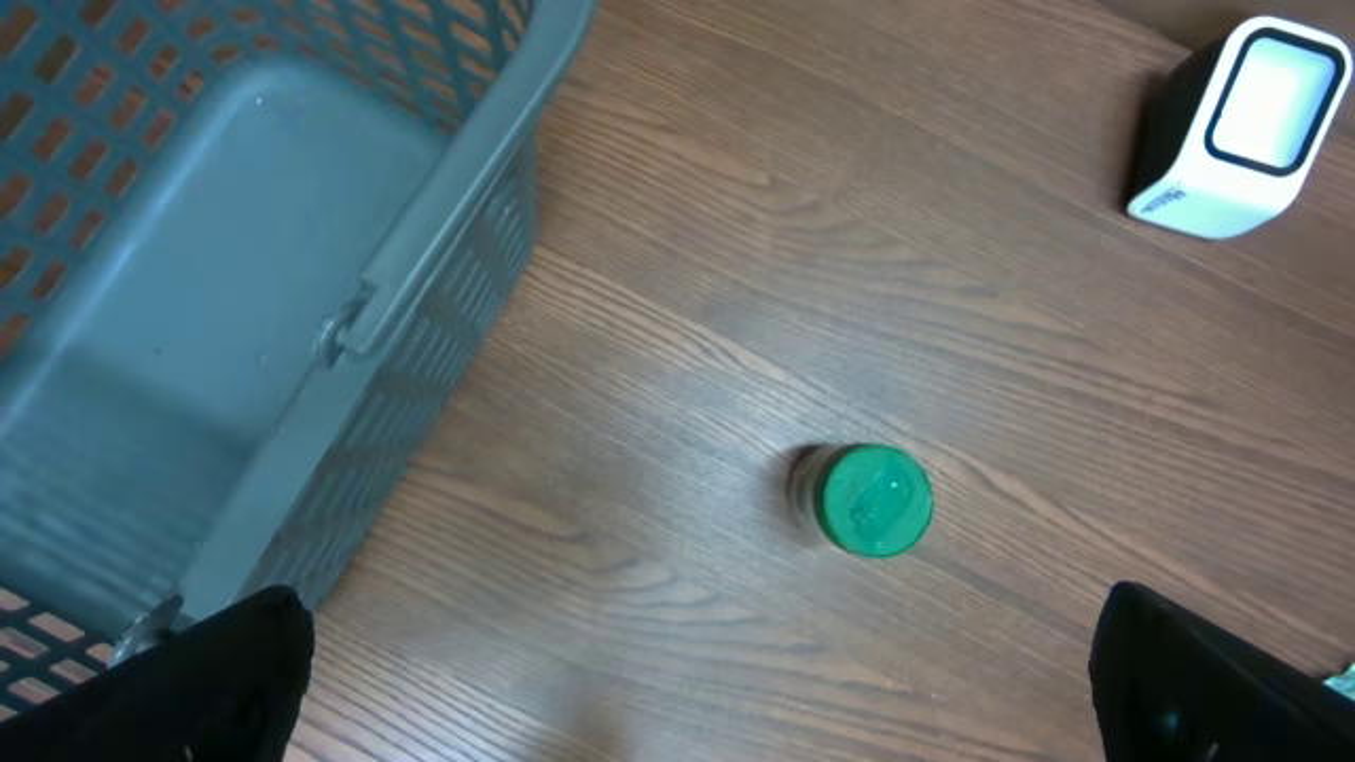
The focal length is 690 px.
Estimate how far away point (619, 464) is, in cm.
46.8
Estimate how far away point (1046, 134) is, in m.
0.521
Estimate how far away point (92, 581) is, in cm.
42.6
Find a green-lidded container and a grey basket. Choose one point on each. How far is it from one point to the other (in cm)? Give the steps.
Green-lidded container: at (858, 483), depth ~ 39.4 cm
Grey basket: at (269, 170), depth ~ 46.7 cm
Offset in the image plane ~ 43.4 cm
Depth offset = 46.7 - 39.4 = 7.3 cm
Distance = sqrt(offset in the image plane**2 + depth offset**2) = sqrt(43.4**2 + 7.3**2) = 44.0 cm
